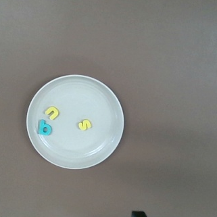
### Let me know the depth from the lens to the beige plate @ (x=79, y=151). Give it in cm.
56.8 cm.

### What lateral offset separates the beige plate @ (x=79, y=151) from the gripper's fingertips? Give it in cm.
2.6 cm to the right.

